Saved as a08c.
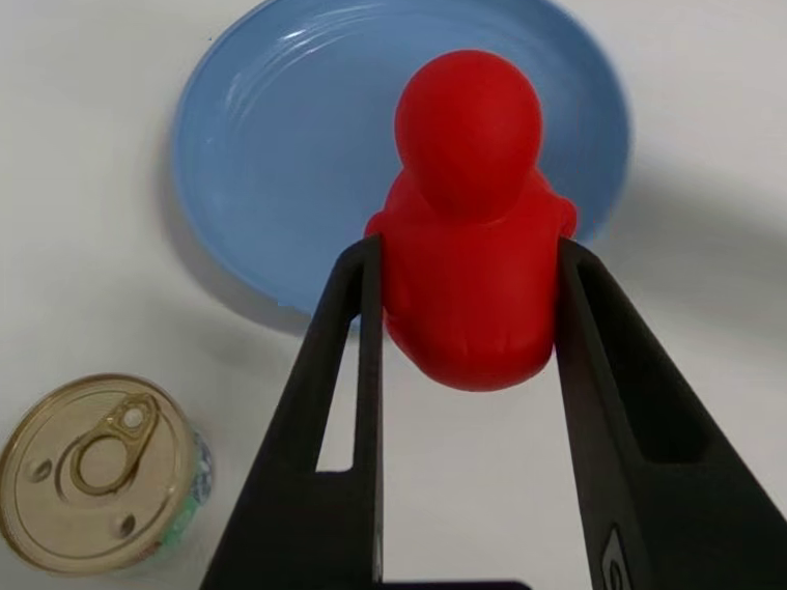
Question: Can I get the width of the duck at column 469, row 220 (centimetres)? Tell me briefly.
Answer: Looks like 3.3 cm.

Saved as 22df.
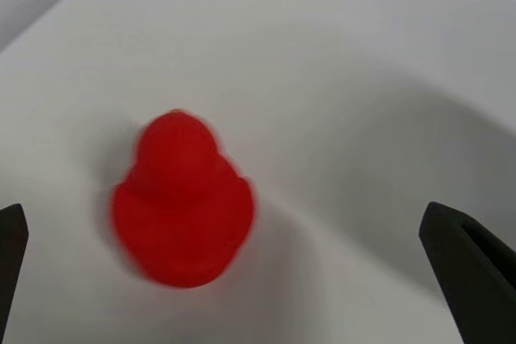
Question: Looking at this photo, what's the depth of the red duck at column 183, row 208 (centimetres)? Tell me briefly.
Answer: About 16.5 cm from the camera.

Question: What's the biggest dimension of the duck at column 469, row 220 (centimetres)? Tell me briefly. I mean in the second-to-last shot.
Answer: I'd say 5.3 cm.

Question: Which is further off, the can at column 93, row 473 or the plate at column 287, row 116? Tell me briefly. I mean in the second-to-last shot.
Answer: I think the plate.

